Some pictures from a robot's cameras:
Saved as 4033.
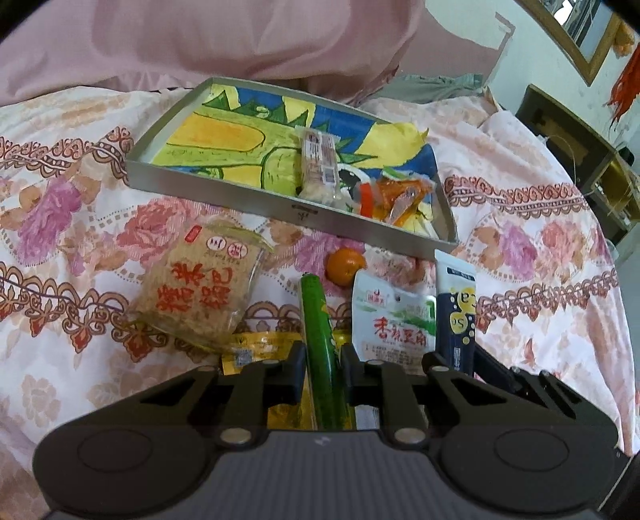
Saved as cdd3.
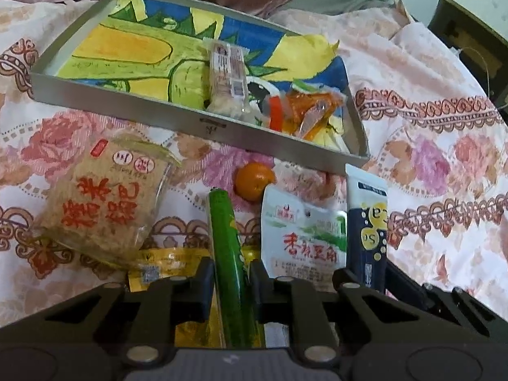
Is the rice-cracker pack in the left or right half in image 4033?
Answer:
Left
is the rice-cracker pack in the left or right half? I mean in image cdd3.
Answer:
Left
